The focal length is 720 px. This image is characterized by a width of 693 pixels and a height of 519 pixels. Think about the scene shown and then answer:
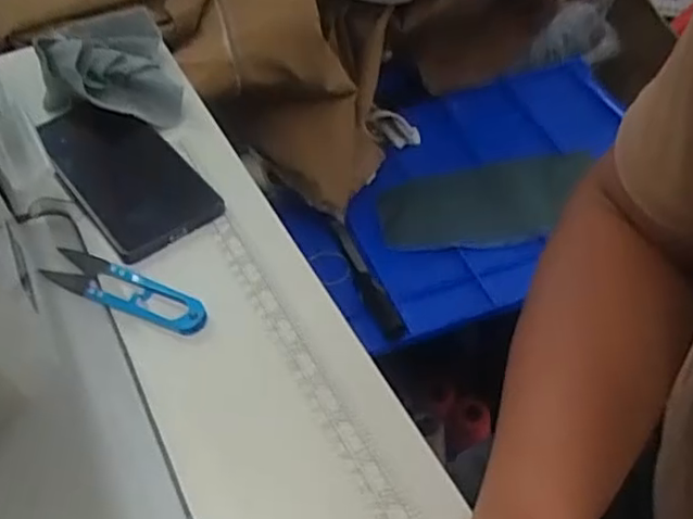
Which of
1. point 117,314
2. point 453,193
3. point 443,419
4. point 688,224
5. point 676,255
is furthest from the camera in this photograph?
point 443,419

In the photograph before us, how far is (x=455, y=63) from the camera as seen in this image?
989mm

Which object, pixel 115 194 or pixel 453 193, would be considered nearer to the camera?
pixel 115 194

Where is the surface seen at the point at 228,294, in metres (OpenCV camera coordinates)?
(-0.073, 0.022, 0.442)

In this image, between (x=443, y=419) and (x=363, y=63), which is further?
(x=443, y=419)

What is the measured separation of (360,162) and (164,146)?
1.084ft

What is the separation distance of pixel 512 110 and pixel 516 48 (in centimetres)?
11.4

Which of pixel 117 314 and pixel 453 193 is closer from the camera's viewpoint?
pixel 117 314

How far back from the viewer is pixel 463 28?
0.889m

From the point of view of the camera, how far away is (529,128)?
1045 millimetres

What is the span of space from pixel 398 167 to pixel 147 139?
417mm

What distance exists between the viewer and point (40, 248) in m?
0.476

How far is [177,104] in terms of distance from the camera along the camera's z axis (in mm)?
544

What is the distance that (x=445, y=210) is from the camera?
87.2cm

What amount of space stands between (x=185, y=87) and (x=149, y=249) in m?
0.156

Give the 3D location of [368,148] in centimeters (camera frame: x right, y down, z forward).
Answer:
(2.5, -12.7, 81.7)

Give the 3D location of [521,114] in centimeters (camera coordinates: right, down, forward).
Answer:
(24.8, -20.5, 101.0)

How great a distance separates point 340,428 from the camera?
14.88 inches

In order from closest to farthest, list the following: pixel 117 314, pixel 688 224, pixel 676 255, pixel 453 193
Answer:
pixel 688 224, pixel 676 255, pixel 117 314, pixel 453 193

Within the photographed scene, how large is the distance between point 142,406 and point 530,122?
2.602 feet

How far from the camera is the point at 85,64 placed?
52.9cm

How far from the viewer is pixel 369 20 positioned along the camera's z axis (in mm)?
791

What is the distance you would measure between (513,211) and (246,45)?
38.2 cm
